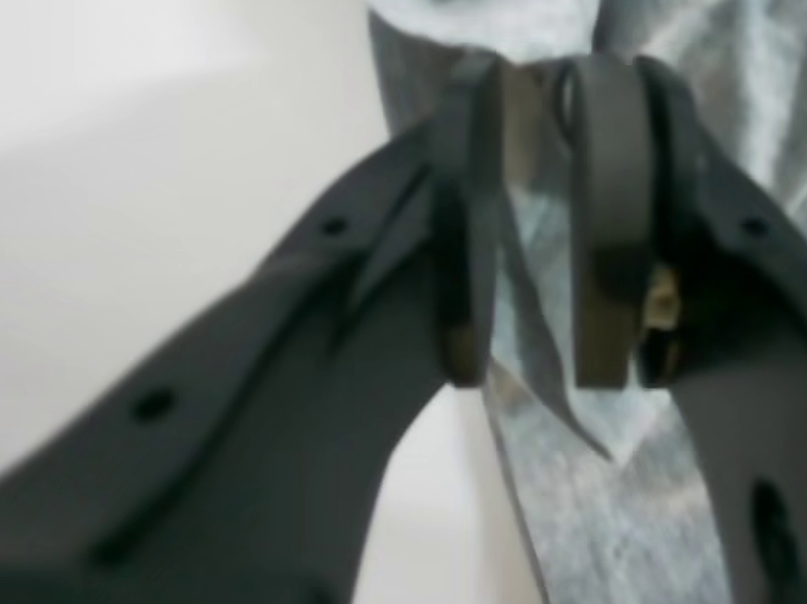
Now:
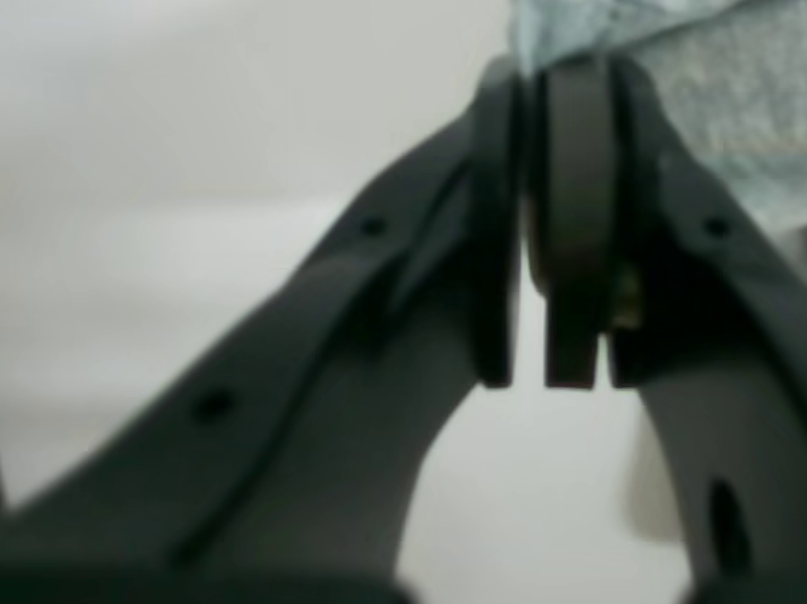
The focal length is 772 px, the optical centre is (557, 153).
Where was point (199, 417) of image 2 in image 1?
on the gripper
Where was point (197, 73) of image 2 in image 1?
out of view
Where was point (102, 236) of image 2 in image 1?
out of view
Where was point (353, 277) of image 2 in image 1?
on the gripper
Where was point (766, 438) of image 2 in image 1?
on the gripper
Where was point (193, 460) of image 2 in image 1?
on the gripper
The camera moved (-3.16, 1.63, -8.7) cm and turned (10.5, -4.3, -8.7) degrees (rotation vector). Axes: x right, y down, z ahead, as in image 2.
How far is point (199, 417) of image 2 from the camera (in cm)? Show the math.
Match in image 1: it moves with the camera, so can't triangulate
Depth by eye ~ 6.1 cm
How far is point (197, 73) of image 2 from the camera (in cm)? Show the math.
Match in image 1: out of view, so can't triangulate
Depth by eye ~ 29.6 cm
